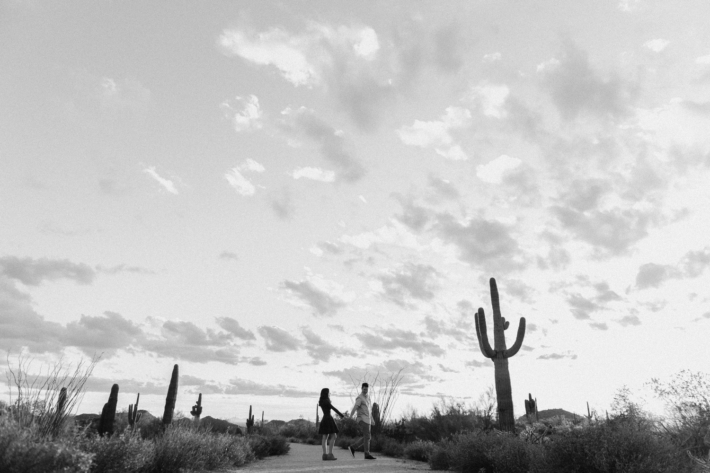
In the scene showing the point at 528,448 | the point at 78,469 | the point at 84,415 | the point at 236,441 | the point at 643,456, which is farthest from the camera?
the point at 84,415

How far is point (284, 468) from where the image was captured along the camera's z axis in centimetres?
1230

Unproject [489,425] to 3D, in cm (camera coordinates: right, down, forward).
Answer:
(540, 762, 1988)

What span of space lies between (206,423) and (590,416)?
23.0m

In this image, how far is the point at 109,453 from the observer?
7590mm

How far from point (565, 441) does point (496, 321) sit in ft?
31.1

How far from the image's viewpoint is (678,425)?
12.7 m

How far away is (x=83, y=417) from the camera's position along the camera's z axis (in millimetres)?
41938

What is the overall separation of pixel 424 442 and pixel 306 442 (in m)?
15.4

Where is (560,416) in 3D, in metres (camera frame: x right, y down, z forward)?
(7.32, 6.41, 17.64)

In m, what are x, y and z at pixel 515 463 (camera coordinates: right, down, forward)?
(3.31, 4.70, 10.21)

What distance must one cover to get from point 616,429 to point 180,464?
27.7 ft

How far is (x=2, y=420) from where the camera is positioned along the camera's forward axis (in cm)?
675

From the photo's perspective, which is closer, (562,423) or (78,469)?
(78,469)

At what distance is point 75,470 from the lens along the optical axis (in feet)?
20.7

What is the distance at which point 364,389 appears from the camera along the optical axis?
13.9 m

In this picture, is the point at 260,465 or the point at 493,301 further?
the point at 493,301

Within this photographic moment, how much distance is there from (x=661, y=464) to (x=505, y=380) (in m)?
9.01

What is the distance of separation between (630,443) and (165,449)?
858 cm

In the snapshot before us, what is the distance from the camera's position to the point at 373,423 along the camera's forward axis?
13961 millimetres

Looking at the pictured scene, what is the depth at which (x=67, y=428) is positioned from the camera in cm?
695

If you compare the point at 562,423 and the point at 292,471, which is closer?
the point at 292,471

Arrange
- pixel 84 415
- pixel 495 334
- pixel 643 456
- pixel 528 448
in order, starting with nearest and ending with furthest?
pixel 643 456, pixel 528 448, pixel 495 334, pixel 84 415
